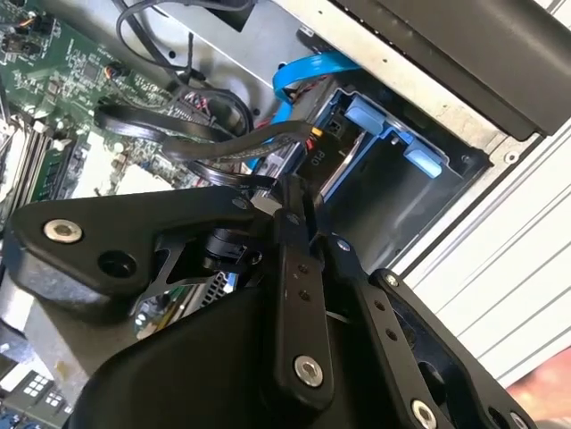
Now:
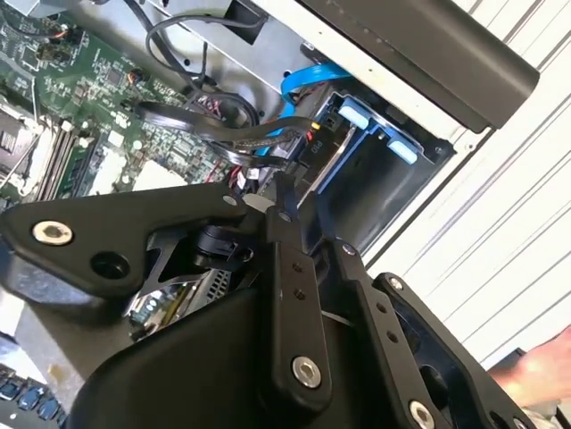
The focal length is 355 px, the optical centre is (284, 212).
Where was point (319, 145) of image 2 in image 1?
[321, 156]
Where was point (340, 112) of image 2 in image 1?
[347, 114]
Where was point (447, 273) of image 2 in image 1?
[462, 286]
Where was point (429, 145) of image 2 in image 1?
[454, 153]
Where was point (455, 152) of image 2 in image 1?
[491, 164]
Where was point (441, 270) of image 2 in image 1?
[456, 283]
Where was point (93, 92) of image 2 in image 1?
[68, 88]
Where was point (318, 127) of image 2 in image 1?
[320, 133]
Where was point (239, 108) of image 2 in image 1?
[231, 106]
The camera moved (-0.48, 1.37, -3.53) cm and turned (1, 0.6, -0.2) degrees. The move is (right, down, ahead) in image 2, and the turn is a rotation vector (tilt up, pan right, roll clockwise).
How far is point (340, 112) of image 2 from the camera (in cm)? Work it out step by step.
Match in image 1: (347, 114)
Lens distortion: small
Corrected for the turn = (347, 114) rotated by (-1, -0.6, 0.2) degrees = (343, 121)
Disparity in y = 121 - 112 = 9 px, too small to triangulate
Estimated depth ≈ 18.2 cm
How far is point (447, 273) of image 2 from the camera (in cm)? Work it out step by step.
Match in image 1: (462, 286)
Lens distortion: small
Corrected for the turn = (462, 286) rotated by (-1, -0.6, 0.2) degrees = (458, 293)
Disparity in y = 293 - 273 = 20 px
Pixels from centre = 293 - 212 = 81 px
Depth = (focal length × move down - pixels from centre × move ahead) / disparity = (355 × 1.37 - 81 × (-3.53)) / 20 = (486.35 - (-285.93)) / 20 = 772.28 / 20 = 38.6 cm
